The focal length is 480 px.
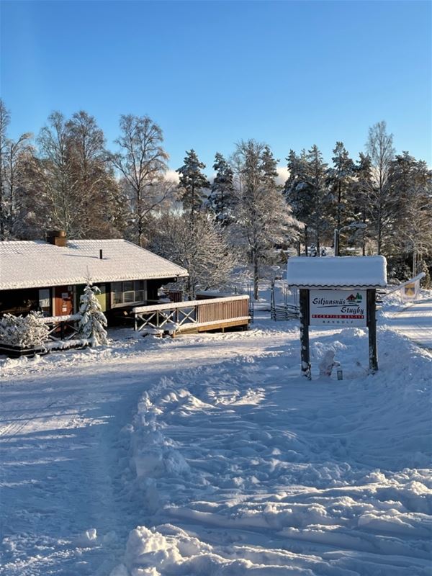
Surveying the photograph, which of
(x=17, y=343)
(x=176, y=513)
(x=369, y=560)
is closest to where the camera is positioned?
(x=369, y=560)

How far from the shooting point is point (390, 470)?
21.0 ft

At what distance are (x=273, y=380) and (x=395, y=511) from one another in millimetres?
6814

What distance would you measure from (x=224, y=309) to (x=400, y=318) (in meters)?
9.42

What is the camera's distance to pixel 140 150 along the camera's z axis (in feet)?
121

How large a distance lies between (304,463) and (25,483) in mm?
3815

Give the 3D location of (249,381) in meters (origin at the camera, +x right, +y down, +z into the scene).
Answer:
(0.82, 2.30, 11.79)

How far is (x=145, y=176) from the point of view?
37531 millimetres

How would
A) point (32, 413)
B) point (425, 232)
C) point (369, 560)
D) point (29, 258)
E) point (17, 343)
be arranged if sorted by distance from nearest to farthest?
point (369, 560) → point (32, 413) → point (17, 343) → point (29, 258) → point (425, 232)

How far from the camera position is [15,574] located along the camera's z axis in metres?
4.49

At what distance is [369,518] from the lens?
4906 millimetres

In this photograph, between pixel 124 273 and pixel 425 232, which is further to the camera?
pixel 425 232

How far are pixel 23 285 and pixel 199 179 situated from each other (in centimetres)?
3577

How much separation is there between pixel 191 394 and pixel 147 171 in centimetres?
2949

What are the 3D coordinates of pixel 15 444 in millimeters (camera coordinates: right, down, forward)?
(-3299, 2577, 7914)

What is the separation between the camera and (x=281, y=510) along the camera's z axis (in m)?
5.26

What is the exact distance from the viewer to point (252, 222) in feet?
114

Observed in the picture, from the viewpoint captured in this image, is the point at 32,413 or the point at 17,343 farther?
the point at 17,343

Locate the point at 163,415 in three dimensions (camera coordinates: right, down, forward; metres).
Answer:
(-1.00, 2.41, 9.12)

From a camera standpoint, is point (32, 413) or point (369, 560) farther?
point (32, 413)

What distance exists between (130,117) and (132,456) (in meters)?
33.3

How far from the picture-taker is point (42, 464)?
708cm

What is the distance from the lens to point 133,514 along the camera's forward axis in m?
5.57
